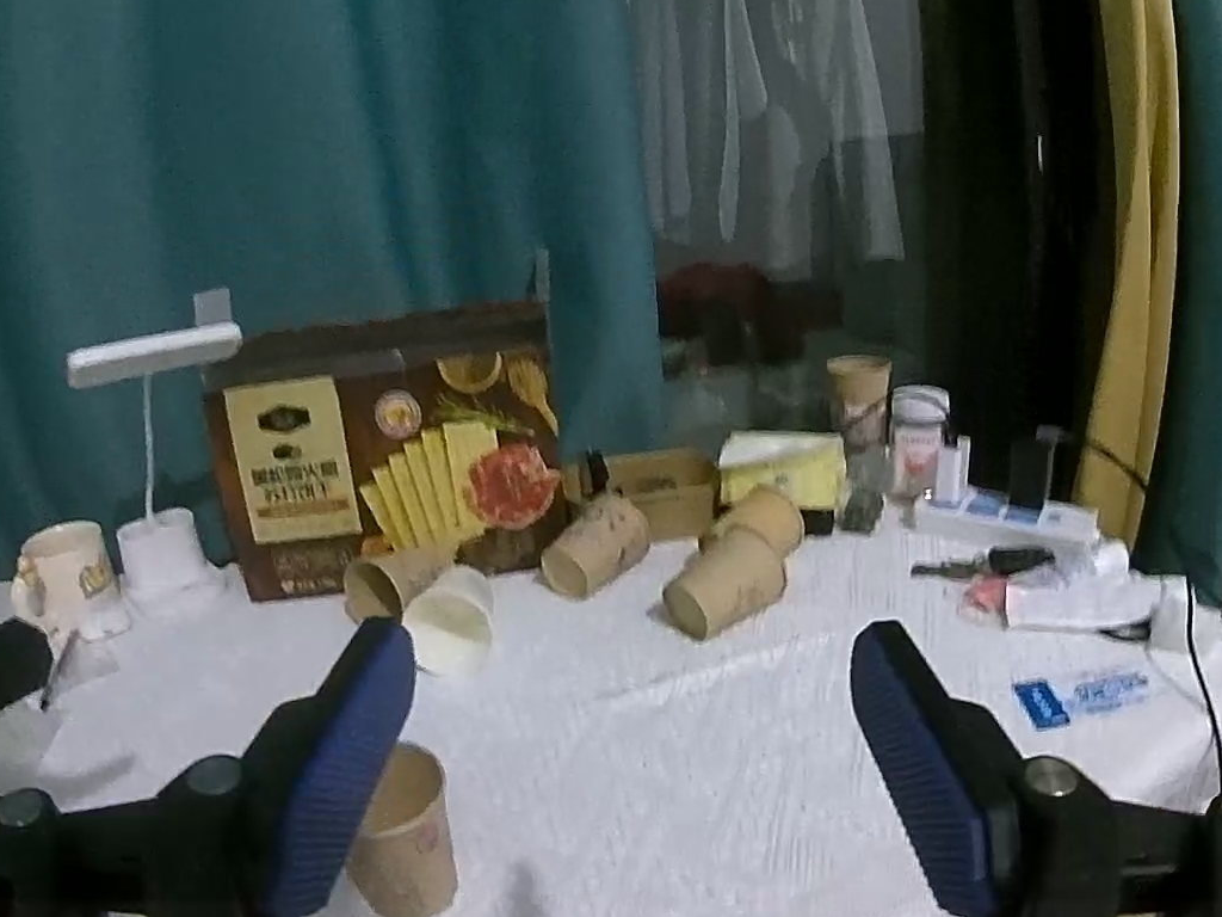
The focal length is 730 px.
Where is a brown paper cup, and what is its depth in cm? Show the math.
Position in the image: (606, 539)
Endpoints: (558, 593), (637, 507)
Size in pixels = √((637 - 558)² + (593 - 507)²) = 117 px
Physical size ≈ 10.6 cm
Distance = focal length · physical size / size in pixels = 730 · 10.6 / 117 = 66.1 cm
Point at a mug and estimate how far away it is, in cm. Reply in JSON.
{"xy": [63, 577], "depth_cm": 56.0}
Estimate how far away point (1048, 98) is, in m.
0.990
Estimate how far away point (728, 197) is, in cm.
120.5
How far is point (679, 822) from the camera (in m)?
0.384
